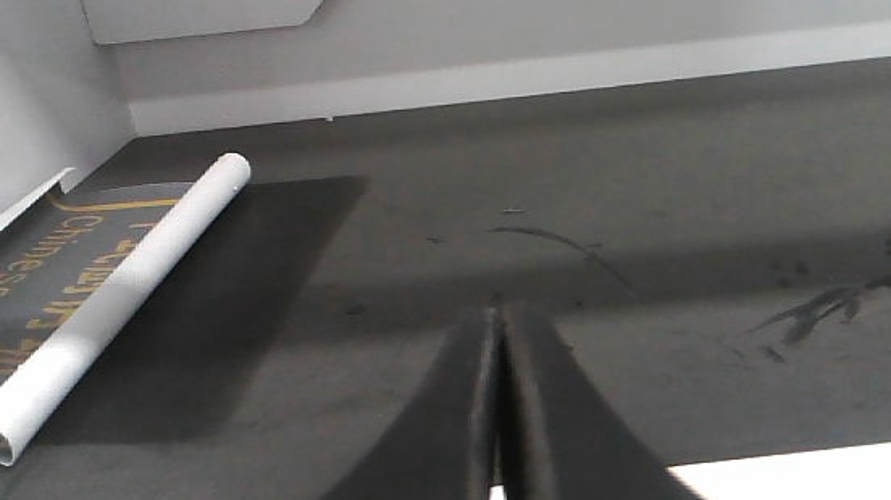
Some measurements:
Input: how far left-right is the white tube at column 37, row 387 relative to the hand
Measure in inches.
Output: Left: 10.3 inches.
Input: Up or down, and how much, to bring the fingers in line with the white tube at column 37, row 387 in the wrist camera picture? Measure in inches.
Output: Down: 8.7 inches.
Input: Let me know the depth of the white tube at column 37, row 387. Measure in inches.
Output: ~18.3 inches.
